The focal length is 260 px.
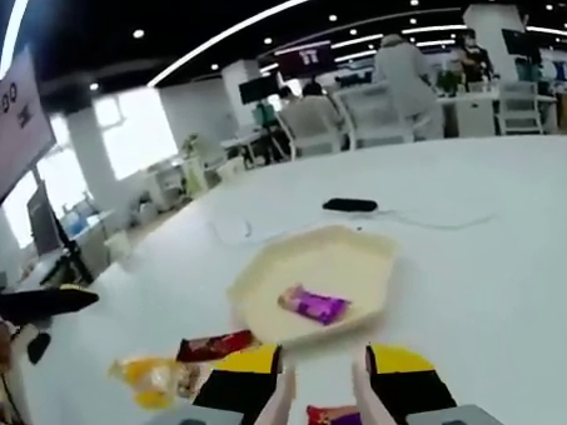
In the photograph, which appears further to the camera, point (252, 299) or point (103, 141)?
point (103, 141)

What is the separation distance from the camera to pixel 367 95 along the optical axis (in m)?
1.531

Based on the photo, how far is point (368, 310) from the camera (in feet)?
0.761

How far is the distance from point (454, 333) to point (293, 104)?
208.3cm

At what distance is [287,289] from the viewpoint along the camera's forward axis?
315 millimetres

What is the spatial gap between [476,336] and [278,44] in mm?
6131

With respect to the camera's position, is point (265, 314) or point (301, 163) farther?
point (301, 163)

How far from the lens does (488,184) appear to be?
40.6cm

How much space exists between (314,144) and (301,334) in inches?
80.79

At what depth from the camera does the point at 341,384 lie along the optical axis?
192 millimetres

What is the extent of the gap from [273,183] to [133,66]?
4.501m

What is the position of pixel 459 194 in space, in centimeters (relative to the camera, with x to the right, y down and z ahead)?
(32.3, -3.7, 41.1)

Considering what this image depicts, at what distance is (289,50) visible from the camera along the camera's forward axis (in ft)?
7.974

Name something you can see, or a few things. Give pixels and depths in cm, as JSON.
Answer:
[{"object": "yellow bag", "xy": [148, 374], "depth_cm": 24.8}, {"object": "purple-wrapped candy", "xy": [312, 305], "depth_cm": 27.0}, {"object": "cream hexagonal tray", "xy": [255, 276], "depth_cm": 36.5}]

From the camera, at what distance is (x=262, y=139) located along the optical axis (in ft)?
12.996

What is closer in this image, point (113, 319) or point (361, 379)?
point (361, 379)

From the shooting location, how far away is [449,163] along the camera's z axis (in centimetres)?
56.2

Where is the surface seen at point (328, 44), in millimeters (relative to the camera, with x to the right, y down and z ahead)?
(408, -1805, 2391)
